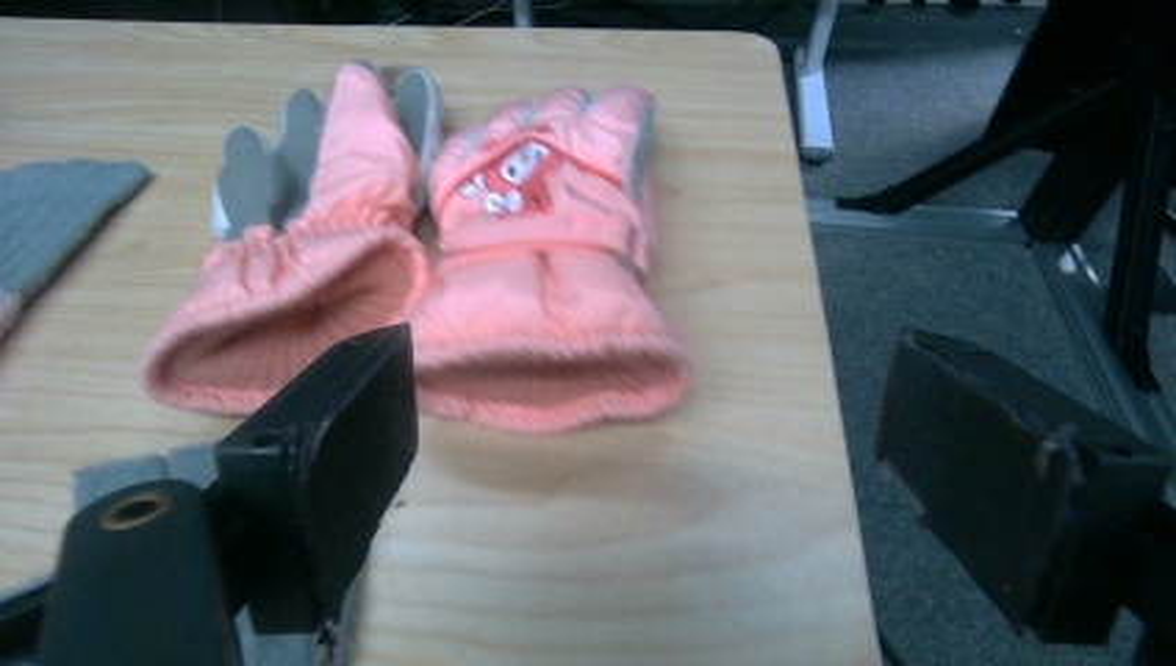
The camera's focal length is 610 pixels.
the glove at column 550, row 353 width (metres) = 0.078
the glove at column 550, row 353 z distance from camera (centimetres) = 17.7
